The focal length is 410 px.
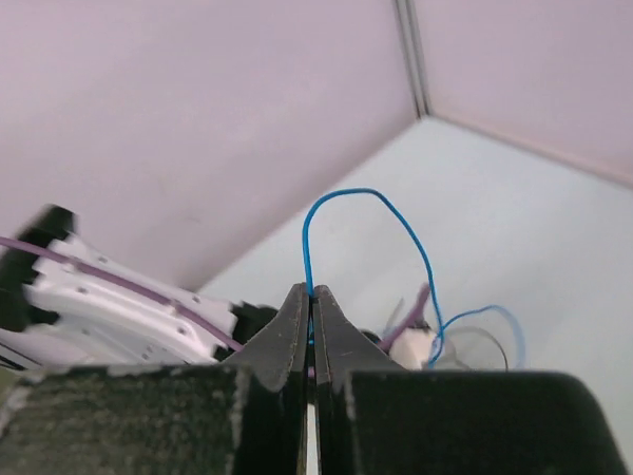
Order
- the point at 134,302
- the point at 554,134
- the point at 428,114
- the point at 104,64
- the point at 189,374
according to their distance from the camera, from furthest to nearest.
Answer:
the point at 428,114 > the point at 554,134 > the point at 104,64 > the point at 134,302 > the point at 189,374

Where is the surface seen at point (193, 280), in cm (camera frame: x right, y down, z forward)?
(-27.6, 9.6, 92.1)

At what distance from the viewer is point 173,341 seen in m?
0.382

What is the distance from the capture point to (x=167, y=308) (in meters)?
0.389

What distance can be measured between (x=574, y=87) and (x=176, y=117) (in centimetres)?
67.9

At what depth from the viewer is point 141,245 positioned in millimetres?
817

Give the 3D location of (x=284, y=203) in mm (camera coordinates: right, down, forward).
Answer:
(-75, -79, 960)

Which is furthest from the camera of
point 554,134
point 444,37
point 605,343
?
point 444,37

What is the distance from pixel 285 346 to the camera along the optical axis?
8.7cm

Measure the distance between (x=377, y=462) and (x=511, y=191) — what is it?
0.818 metres

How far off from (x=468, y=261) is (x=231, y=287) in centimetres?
46.3

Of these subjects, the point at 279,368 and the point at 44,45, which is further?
the point at 44,45

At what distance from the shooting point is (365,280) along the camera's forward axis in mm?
742

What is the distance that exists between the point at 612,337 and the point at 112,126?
0.812m

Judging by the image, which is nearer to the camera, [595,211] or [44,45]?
[44,45]

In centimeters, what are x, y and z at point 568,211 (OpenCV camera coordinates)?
(42.3, -4.3, 69.0)

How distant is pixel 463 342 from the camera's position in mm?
604

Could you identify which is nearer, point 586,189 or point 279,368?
point 279,368

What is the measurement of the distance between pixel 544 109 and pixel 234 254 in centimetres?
69.6

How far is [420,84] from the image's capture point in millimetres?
986

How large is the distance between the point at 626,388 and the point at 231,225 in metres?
0.732

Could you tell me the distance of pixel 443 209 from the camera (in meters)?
0.788

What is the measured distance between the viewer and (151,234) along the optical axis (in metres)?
0.819
